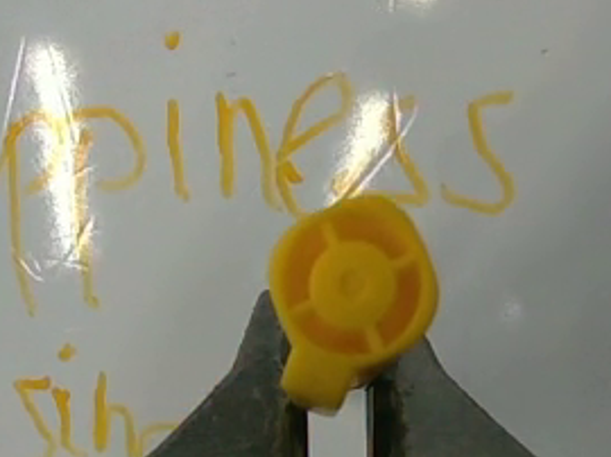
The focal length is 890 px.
Q1. Depth to point (202, 446), please. I need it in centimetres.
A1. Around 8.7 centimeters.

Q2. If I'm looking through this camera, how far away is point (23, 64)? I need it in centimetres.
A2. Around 23.9 centimeters.

Q3. Which would the camera see as farther away: point (598, 100) or point (277, 170)?
A3. Point (277, 170).

Q4. Give the depth of point (213, 152) relative to the camera. I need it in centimetres.
A4. Around 22.9 centimeters.

Q5. How far is point (277, 170) away from point (202, 446)? I need it in centimetres.
A5. Around 14.2 centimeters.

Q6. Determine whether point (501, 326) is located at a distance greater than 50 centimeters from the camera. Write 1 for yes and 0 for no.
A6. 0

Q7. Need depth of point (148, 59) from the camera. I need it in centimetres.
A7. Around 22.9 centimeters.

Q8. What's the spatial distance between point (148, 59) and point (213, 152)? I need it in centimetres.
A8. Around 2.9 centimeters.

